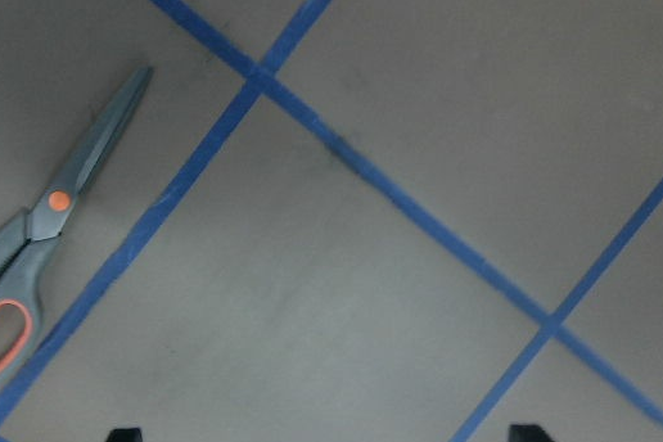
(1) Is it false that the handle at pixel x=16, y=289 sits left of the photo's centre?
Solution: no
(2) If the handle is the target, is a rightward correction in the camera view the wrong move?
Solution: yes
